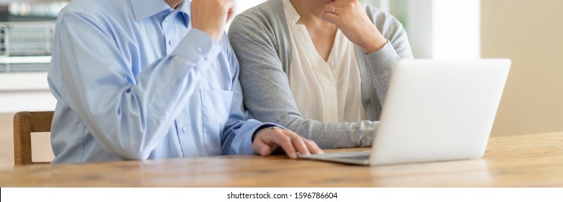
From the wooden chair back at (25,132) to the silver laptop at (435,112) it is 0.94 m.
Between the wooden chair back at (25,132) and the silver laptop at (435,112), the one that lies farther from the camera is the wooden chair back.
